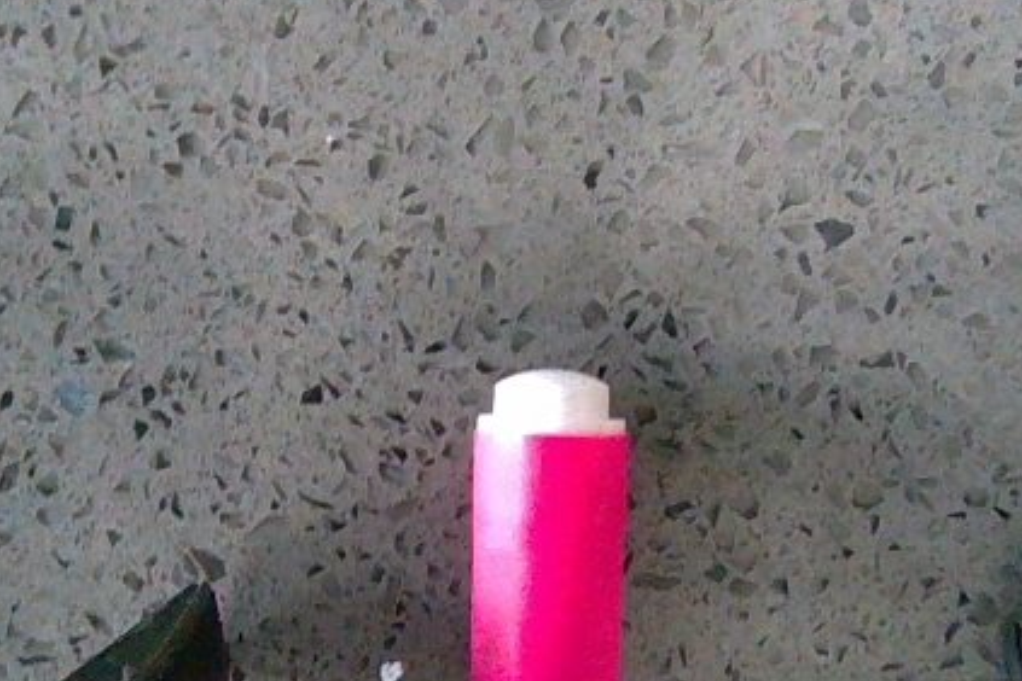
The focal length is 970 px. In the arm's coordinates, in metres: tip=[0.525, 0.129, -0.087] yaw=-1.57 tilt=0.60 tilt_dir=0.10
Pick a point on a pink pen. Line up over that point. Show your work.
Pink pen: pixel (552, 457)
Spot straight below the gripper: (599, 618)
Gap right in the picture ≈ -0.005 m
Gap up in the picture ≈ 0.017 m
Picture right, in the arm's axes = (cos(yaw), sin(yaw)) = (cos(-1.57), sin(-1.57)) = (0.001, -1.000)
Picture up, in the arm's axes = (-sin(yaw), cos(yaw)) = (1.000, 0.001)
Move = gap right × picture right + gap up × picture up = -0.005 × (0.001, -1.000) + 0.017 × (1.000, 0.001) = (0.017, 0.005) m
New position = tip + move = (0.525, 0.129) + (0.017, 0.005) = (0.542, 0.134) m
Length of the move = √(0.017² + 0.005²) = 0.018 m
Already lined up (within 0.02 m)? 0.018 < 0.02, so yes
